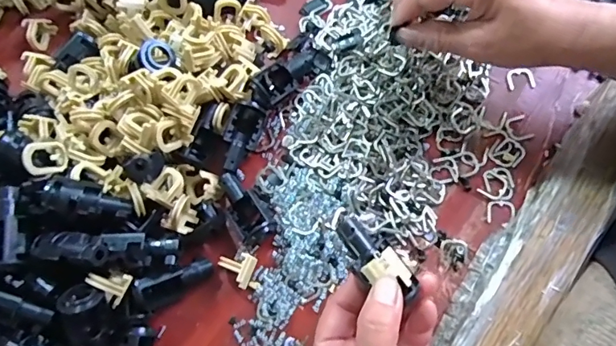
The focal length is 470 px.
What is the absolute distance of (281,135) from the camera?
1.191 ft

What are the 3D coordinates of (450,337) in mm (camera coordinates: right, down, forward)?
(92, 106, 305)

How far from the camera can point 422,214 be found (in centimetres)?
33.4

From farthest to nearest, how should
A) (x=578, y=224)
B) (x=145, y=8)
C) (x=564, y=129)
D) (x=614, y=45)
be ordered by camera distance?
(x=145, y=8)
(x=564, y=129)
(x=578, y=224)
(x=614, y=45)

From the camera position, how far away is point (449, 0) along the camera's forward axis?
0.282 metres

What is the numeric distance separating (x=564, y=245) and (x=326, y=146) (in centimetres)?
17.2

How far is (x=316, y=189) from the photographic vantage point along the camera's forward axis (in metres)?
0.339

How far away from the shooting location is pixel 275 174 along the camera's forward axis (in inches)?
13.82

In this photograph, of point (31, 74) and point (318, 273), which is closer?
point (318, 273)

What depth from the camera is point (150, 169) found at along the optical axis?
308mm

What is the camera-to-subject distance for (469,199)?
1.101 ft

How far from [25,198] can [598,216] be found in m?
0.378

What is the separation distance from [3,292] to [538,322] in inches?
13.04

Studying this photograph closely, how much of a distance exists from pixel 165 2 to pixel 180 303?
0.235 m

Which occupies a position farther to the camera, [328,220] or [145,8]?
[145,8]

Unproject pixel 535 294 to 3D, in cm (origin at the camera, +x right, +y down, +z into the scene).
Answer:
(14.3, 7.7, 29.7)

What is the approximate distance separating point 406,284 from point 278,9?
0.875 ft

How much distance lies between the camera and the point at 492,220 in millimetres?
330

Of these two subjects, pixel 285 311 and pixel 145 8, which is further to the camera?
pixel 145 8

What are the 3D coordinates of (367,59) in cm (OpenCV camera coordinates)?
(4.6, -8.7, 36.1)

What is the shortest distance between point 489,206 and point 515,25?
12.5 centimetres

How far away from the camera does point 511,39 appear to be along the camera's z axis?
0.903ft

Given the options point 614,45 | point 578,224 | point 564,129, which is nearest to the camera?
point 614,45
